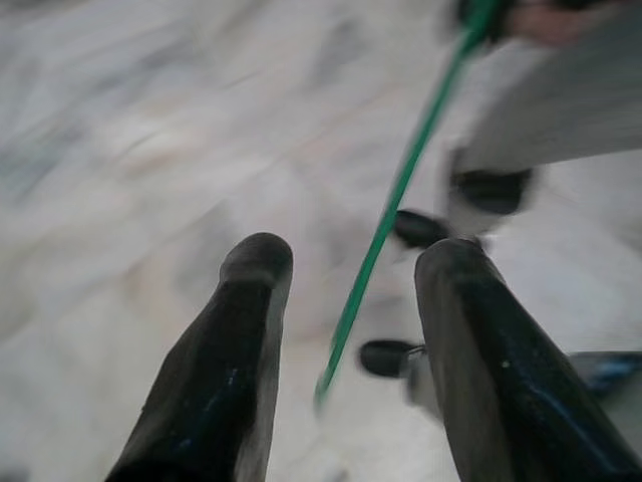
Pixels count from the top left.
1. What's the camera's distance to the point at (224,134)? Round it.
Close to 84 centimetres.
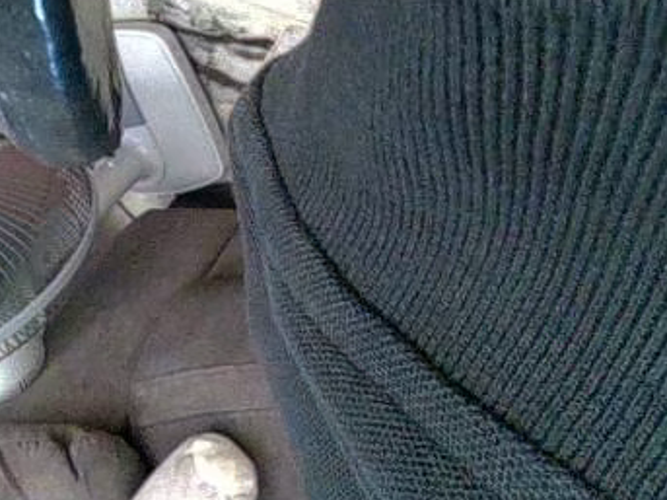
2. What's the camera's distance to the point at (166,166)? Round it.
Close to 99 centimetres.
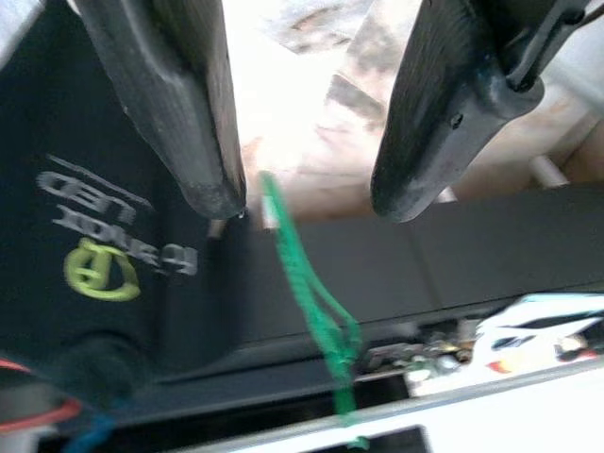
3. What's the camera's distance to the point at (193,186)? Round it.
Close to 8 centimetres.
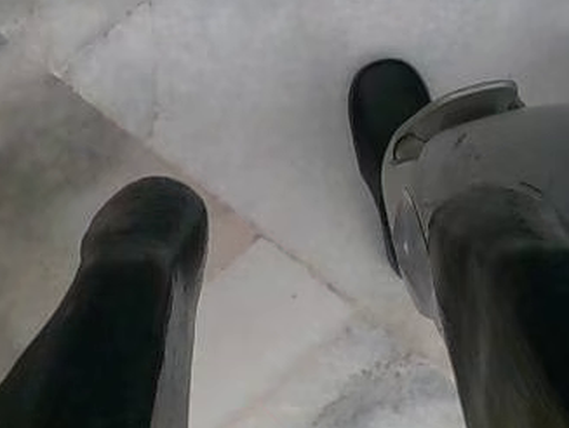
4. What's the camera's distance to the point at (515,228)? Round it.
Close to 8 centimetres.
